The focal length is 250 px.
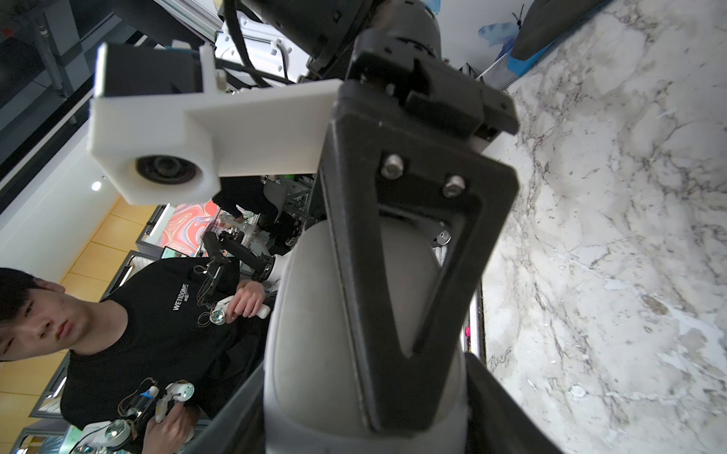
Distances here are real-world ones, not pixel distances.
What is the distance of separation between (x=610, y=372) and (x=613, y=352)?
0.052ft

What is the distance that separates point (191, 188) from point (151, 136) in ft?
0.06

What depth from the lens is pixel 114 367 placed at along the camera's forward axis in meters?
0.66

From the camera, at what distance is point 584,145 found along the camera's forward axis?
30.0cm

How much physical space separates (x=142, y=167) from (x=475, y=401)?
119 millimetres

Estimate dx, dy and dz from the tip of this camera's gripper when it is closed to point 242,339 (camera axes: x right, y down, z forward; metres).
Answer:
(-0.412, 0.300, 0.748)

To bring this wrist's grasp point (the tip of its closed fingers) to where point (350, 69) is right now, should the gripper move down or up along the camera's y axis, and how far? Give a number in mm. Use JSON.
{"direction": "up", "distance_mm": 96}

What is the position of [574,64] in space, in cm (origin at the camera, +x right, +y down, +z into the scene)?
(28.8, -20.7, 34.9)

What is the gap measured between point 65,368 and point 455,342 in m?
1.04

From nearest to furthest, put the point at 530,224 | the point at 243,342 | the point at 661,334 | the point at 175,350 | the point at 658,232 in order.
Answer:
the point at 661,334 → the point at 658,232 → the point at 530,224 → the point at 175,350 → the point at 243,342

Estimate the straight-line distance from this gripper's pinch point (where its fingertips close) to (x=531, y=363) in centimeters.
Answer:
25.4

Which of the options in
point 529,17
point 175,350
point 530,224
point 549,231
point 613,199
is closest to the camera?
point 613,199

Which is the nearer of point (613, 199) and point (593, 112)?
point (613, 199)

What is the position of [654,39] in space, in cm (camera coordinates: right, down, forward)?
(31.8, -19.1, 27.9)

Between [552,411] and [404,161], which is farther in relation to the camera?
[552,411]

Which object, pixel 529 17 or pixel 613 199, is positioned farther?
pixel 529 17

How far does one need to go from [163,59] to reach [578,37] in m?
0.50

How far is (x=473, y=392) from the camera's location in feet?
0.26

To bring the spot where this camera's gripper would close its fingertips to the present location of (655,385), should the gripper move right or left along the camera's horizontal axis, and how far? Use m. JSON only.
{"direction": "right", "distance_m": 0.217}

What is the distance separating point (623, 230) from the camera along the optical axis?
0.794 feet

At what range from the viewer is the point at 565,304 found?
0.852 ft

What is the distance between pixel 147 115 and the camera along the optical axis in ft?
0.25

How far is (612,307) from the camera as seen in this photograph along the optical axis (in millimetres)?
229

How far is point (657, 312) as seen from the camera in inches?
8.12

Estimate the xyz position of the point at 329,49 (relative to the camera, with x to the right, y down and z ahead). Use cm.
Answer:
(-1.7, -7.9, 12.3)

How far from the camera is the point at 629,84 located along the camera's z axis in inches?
11.16

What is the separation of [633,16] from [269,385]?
50.6 cm
